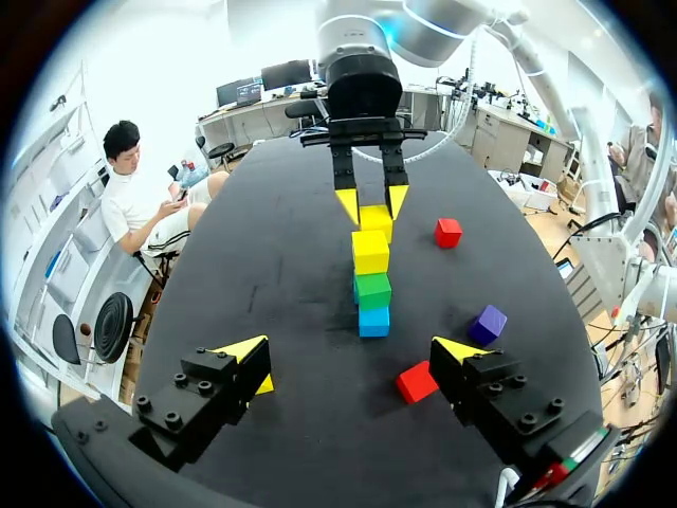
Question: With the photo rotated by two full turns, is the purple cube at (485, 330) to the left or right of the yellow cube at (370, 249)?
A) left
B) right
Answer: B

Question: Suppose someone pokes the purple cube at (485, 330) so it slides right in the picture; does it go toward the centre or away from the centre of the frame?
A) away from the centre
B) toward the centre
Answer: A

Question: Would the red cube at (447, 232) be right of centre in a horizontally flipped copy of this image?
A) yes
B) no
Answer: B

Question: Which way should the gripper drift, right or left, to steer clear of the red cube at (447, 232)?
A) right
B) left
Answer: B

